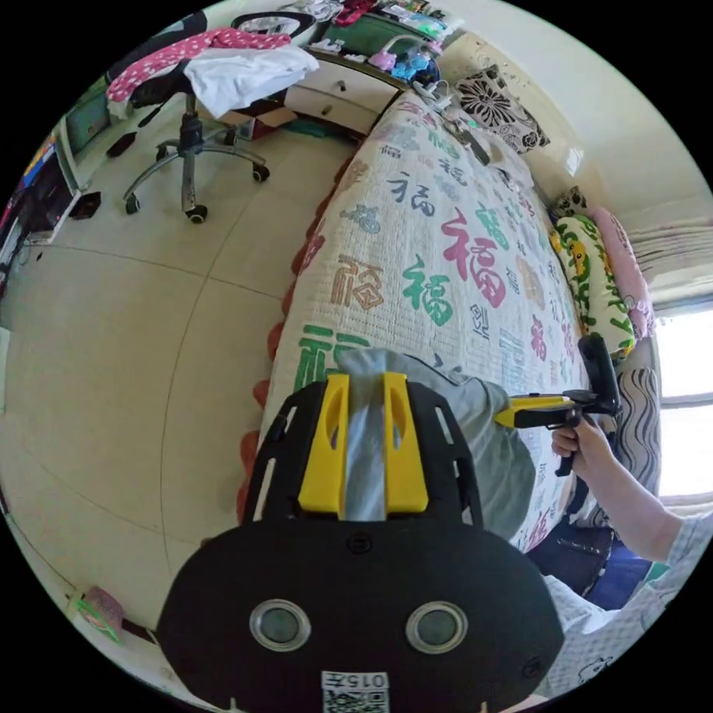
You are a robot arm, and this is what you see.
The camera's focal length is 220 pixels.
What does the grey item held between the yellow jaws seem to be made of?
It seems to be made of soft fabric.
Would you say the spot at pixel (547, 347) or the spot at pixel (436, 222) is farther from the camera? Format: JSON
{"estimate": "spot at pixel (547, 347)"}
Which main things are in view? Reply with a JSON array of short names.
["bed", "bedspread", "pillows", "office chair", "drawers", "tiled floor", "window", "grey cloth", "gripper", "person's arm"]
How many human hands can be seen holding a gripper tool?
One human hand can be seen holding a gripper tool.
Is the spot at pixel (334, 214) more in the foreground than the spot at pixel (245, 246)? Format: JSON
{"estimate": true}
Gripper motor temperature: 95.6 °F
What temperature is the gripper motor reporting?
95.6 °F
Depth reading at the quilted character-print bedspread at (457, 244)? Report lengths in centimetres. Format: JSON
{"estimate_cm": 45.2}
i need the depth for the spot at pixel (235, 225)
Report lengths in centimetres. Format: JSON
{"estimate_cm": 76.4}
